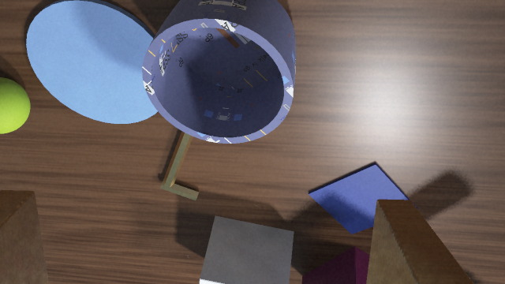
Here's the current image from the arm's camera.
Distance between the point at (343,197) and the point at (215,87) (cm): 14.1
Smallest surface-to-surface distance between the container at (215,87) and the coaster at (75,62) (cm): 0.6
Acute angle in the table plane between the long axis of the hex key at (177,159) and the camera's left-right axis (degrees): 69
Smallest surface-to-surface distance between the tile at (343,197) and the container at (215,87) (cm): 9.9
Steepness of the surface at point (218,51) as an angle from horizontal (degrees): 0
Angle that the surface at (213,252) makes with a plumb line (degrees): 0
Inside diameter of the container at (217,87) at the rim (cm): 7.4
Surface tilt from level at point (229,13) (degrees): 89
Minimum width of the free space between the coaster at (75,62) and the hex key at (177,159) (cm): 2.0
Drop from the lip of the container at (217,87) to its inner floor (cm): 4.6
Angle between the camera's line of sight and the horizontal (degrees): 46
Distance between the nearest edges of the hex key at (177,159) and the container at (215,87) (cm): 3.6
